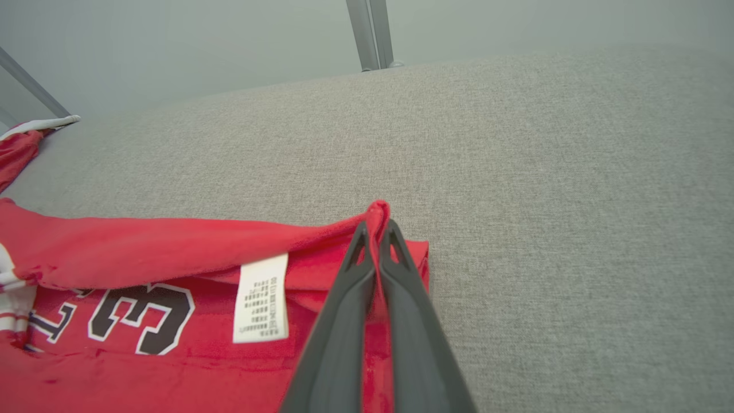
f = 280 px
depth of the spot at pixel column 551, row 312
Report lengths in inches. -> Roughly 5.4 inches.
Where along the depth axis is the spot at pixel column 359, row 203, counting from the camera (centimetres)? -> Roughly 20.0 centimetres.
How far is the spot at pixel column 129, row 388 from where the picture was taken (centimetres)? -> Roughly 14.9 centimetres.
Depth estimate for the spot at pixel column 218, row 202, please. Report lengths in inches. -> Roughly 9.1 inches.
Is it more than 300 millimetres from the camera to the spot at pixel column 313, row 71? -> Yes.
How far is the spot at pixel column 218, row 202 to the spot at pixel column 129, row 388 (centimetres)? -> Roughly 13.2 centimetres.
